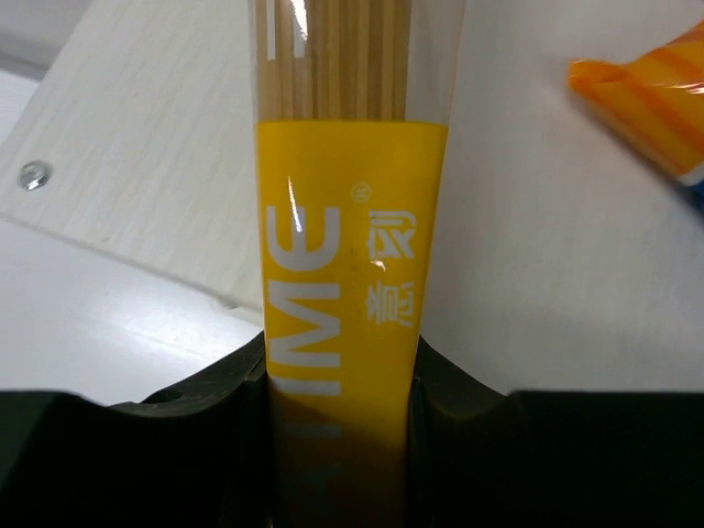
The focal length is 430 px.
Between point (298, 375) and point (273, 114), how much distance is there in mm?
51

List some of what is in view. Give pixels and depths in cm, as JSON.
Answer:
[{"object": "packet", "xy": [343, 220], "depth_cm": 8.0}]

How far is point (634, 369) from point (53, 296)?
23.07 inches

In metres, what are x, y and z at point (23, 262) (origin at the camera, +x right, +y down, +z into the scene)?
(-0.411, 0.002, 0.519)

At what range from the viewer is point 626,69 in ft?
0.518

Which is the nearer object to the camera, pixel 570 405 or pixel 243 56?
pixel 570 405

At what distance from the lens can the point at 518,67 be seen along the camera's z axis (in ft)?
0.608

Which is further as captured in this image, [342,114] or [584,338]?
[584,338]

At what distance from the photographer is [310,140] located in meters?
0.078

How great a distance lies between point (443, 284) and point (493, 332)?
25 millimetres

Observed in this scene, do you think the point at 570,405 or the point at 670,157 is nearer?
the point at 570,405

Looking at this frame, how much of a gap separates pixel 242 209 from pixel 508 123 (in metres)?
0.114

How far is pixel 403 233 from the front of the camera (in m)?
0.082

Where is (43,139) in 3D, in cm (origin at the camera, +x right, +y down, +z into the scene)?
(-12.9, -4.9, 17.3)

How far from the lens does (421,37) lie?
0.081 metres

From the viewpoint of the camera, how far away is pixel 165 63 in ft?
0.593

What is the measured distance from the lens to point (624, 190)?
0.570 ft

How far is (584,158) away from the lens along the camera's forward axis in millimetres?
176
